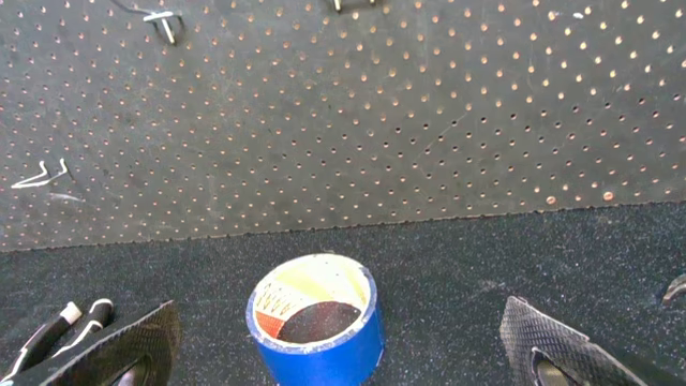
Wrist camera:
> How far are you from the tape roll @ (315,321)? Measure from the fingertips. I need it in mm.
203 mm
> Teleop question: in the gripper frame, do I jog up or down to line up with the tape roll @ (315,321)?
down
